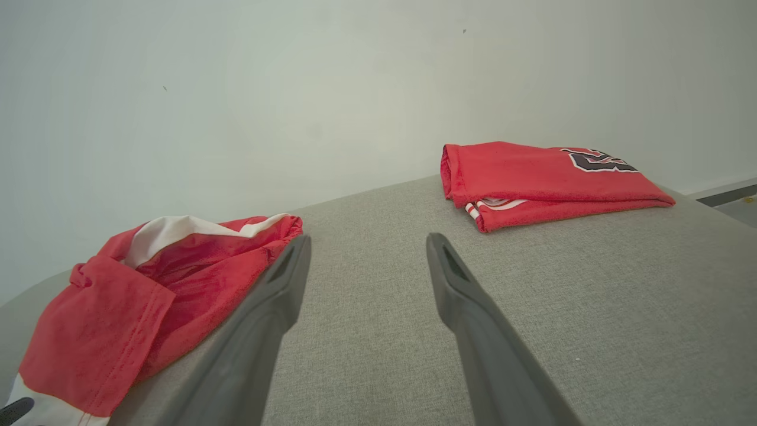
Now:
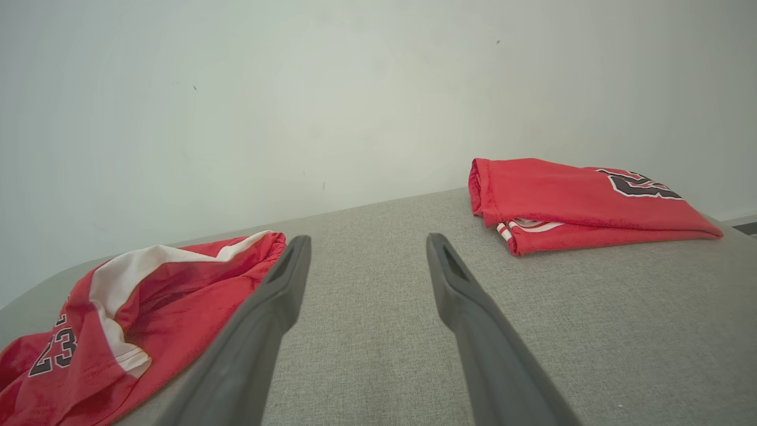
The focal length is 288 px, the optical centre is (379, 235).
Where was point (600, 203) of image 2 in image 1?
[561, 179]
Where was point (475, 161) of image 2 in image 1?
[446, 147]
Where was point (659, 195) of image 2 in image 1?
[616, 169]
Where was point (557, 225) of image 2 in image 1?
[521, 202]
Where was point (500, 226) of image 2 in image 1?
[468, 206]
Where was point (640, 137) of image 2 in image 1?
[604, 118]
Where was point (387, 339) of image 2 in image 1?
[363, 317]
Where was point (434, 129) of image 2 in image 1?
[407, 119]
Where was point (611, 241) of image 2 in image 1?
[571, 214]
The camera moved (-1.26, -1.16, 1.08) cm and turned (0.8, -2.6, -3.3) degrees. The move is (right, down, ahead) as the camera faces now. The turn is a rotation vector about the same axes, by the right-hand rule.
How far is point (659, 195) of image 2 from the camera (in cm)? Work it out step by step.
In image 1: (616, 169)
Lens distortion: too large to triangulate
Estimated depth ~ 29.6 cm
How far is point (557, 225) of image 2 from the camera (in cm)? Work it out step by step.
In image 1: (521, 202)
Lens distortion: small
Corrected for the turn = (521, 202) rotated by (-0.8, 2.6, 3.3) degrees = (539, 214)
Shift in x = 539 - 557 = -18 px
Pixels from centre = 539 - 379 = 160 px
Depth = (focal length * move right - pixels from centre * move ahead) / shift = (288 * (-1.26) - 160 * 1.08) / (-18) = (-362.88 - 172.8) / (-18) = -535.68 / (-18) = 29.8 cm
